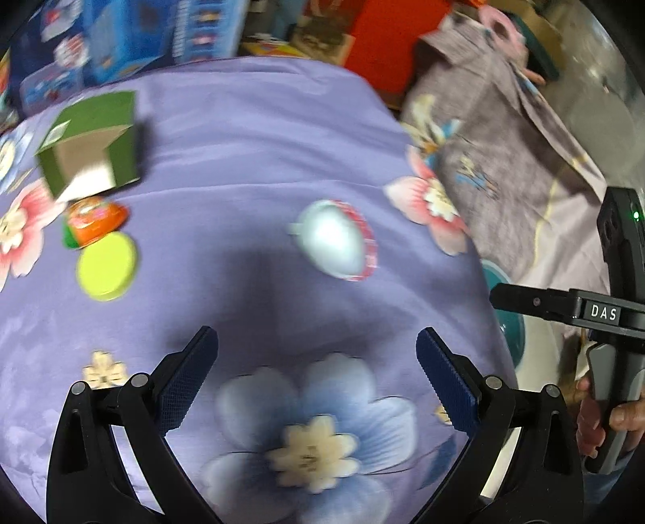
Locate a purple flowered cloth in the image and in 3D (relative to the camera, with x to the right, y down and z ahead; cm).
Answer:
(249,161), at (-7.0, -10.6, 24.2)

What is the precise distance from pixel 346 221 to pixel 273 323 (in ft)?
0.328

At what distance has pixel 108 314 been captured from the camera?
133 millimetres

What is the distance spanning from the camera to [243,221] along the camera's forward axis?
8.22 inches

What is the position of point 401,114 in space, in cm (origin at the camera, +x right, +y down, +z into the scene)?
(19.4, -32.9, 45.9)

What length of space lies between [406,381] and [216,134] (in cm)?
32.0

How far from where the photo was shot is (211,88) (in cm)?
26.1

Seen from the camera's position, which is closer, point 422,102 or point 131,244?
point 131,244

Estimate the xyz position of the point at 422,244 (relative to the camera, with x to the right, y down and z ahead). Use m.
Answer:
(0.121, -0.019, 0.261)

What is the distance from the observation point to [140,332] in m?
0.138

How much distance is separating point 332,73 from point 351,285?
35.3 cm

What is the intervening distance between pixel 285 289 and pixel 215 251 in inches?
2.52

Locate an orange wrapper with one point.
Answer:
(95, 219)

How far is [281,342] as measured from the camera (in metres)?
0.171

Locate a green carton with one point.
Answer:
(95, 143)

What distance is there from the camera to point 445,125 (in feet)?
1.360

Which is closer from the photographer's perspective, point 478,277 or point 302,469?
point 302,469

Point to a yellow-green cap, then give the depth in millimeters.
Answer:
(107, 266), 139 millimeters

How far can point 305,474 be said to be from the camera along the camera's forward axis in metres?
0.127

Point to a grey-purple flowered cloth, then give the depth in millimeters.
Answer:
(504, 161), 470 millimeters

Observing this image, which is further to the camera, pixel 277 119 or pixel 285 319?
pixel 277 119

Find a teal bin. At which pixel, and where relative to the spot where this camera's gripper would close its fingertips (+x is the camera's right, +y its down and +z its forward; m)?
[510, 321], offset (0.431, 0.099, 0.277)

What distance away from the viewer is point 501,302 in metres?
0.134
